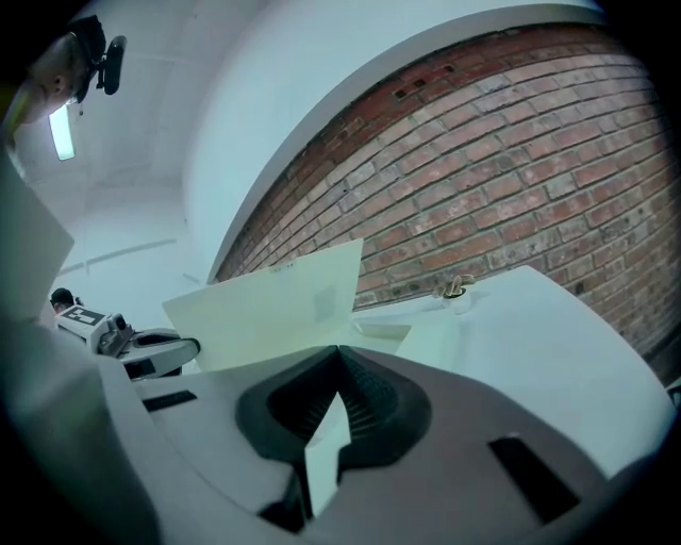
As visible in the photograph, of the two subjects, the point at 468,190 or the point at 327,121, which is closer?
the point at 468,190

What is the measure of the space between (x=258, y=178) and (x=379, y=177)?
49.6 centimetres

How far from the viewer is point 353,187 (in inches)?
20.52

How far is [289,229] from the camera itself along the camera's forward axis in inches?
29.36

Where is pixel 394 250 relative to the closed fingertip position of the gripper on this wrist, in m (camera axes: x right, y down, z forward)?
(0.179, -0.109, 0.395)

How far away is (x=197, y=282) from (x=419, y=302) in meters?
2.307

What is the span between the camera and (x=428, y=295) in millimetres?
469

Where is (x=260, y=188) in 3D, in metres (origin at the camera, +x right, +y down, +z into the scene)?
(-0.380, -0.373, 0.665)

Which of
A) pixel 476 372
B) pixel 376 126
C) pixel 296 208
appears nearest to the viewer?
pixel 476 372

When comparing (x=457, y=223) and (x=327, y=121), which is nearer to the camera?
(x=457, y=223)

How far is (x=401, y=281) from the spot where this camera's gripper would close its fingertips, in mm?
455

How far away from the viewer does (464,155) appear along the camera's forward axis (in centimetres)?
31.7

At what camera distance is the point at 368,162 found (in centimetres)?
46.9

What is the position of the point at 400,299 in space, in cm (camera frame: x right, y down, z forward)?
(20.5, 10.9, 52.8)

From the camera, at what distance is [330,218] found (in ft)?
1.985

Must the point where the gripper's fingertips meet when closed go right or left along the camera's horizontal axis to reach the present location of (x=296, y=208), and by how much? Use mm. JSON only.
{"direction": "left", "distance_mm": 195}

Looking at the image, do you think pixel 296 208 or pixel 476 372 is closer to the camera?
pixel 476 372

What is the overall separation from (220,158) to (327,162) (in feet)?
2.561

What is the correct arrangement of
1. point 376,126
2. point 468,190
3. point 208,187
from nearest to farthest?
point 468,190, point 376,126, point 208,187

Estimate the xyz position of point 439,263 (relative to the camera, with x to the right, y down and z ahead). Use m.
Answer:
(0.293, -0.014, 0.432)

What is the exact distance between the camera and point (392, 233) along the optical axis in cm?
49.2

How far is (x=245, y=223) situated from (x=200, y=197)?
30.90 inches

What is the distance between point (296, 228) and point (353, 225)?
302 millimetres

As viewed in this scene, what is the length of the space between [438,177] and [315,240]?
1.654ft

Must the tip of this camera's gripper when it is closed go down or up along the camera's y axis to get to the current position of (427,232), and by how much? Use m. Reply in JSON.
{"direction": "up", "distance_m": 0.157}

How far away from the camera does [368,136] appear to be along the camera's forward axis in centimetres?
44.1

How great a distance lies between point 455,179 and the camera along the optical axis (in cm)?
35.0
